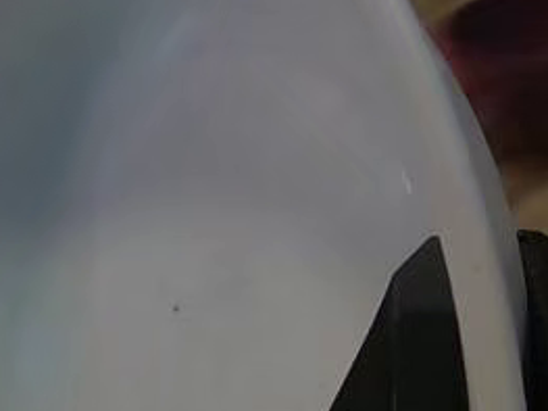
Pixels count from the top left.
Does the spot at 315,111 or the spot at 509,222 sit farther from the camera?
The spot at 315,111
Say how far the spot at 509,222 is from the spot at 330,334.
Approx. 5.0 centimetres
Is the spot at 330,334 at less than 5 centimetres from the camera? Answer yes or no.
No
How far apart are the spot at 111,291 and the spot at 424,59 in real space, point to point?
Approx. 10.3 centimetres
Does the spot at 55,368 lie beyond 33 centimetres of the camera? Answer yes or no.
No
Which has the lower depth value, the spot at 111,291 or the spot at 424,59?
The spot at 424,59
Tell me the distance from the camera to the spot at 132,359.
Approx. 15.5 centimetres
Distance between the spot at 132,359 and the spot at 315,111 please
Approx. 6.3 centimetres
